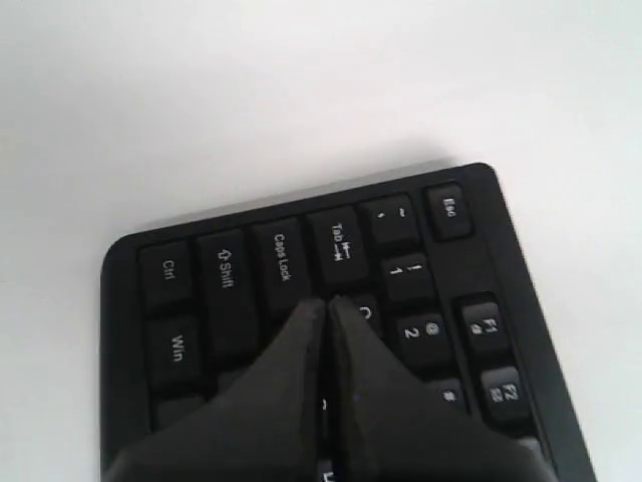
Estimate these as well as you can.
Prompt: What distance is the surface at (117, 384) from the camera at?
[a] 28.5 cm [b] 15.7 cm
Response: b

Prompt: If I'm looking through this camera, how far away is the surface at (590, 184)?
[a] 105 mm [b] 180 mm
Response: b

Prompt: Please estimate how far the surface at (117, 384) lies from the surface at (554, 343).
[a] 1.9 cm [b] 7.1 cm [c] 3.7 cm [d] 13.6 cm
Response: d

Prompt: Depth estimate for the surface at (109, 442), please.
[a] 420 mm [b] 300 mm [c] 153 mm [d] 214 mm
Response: c

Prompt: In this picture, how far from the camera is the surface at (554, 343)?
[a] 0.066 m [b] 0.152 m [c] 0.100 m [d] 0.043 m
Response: b

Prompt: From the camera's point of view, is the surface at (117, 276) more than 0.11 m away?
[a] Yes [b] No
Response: a

